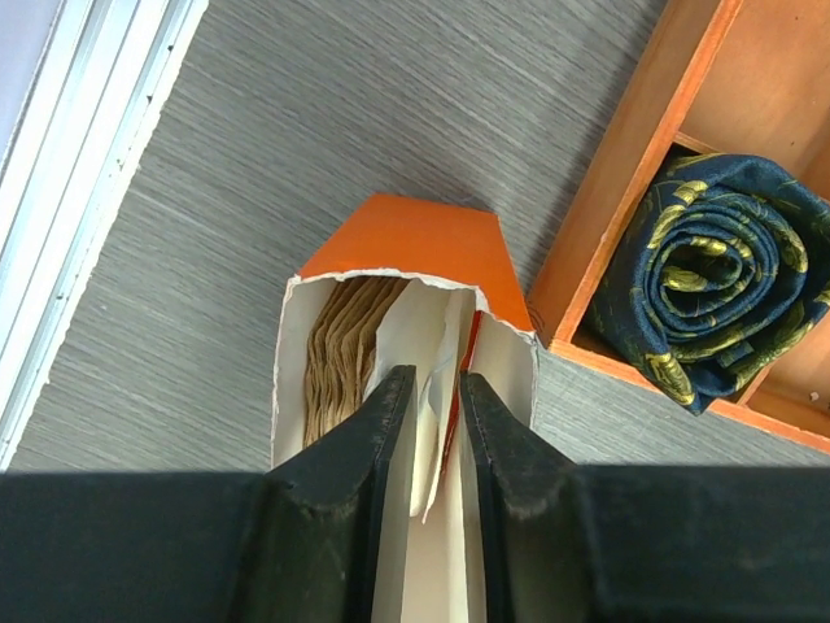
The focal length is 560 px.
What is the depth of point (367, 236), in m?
0.15
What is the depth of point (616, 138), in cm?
21.7
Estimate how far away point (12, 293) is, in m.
0.25
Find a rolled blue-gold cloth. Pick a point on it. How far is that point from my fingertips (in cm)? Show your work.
Where the fingertips would meet: pixel (432, 382), depth ~ 14.9 cm
Rolled blue-gold cloth: pixel (723, 278), depth ~ 21.3 cm
Ahead = object depth - fingertip depth = 21.3 - 14.9 = 6.4 cm
Right of the fingertips ~ 11.0 cm
Down from the fingertips ~ -3.2 cm
Total distance = sqrt(ahead**2 + right**2 + down**2) = sqrt(6.4**2 + 11.0**2 + (-3.2)**2) = 13.1 cm
